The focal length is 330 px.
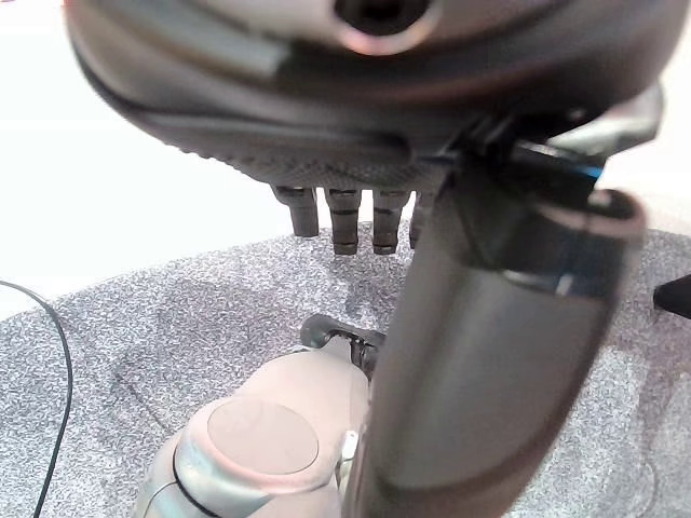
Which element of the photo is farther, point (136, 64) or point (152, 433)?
point (152, 433)

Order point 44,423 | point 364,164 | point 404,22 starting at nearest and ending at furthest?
point 404,22 → point 364,164 → point 44,423

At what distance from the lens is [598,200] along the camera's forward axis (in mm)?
54

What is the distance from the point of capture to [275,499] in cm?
14.5

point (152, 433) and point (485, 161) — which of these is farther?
point (152, 433)

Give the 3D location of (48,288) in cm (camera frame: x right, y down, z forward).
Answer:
(-43.8, 2.2, 45.8)

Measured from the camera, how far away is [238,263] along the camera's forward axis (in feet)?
1.587

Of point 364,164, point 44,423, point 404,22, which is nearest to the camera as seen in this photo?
point 404,22

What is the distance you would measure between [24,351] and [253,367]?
0.312 metres

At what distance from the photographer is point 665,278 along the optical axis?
21.21 inches

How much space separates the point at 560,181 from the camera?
0.182ft

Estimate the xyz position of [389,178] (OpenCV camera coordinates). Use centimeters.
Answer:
(0.7, -2.3, 7.8)

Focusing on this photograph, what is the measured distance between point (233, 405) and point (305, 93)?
0.167m

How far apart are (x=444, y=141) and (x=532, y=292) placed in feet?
0.100

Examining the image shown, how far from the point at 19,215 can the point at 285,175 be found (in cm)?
59.7

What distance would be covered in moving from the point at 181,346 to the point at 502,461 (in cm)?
50.3

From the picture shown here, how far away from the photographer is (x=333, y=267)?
1.625ft

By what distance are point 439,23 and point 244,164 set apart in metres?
0.052

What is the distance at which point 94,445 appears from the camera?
1.492 ft

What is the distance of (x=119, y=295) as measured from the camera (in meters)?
0.468

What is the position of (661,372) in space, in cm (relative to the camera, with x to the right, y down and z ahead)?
(49.9, 16.5, 53.5)

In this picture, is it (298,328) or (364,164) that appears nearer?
(364,164)

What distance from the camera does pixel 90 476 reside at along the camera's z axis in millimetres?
452
